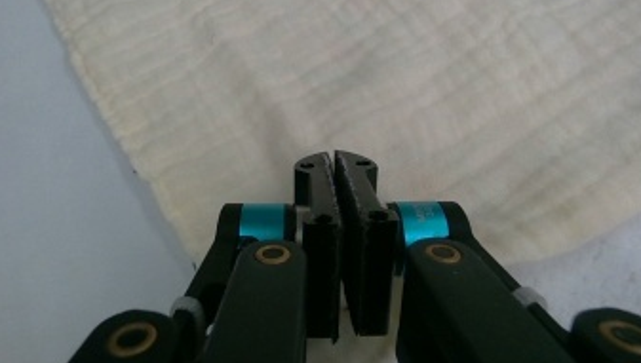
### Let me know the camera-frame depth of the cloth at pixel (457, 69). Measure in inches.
5.2 in.

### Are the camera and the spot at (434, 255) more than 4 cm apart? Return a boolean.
True

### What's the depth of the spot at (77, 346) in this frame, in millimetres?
99 mm.

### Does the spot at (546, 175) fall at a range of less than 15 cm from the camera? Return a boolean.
True

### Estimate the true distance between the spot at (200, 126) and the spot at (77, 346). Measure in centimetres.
6.8 cm.

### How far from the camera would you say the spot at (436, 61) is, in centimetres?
13.2 cm.

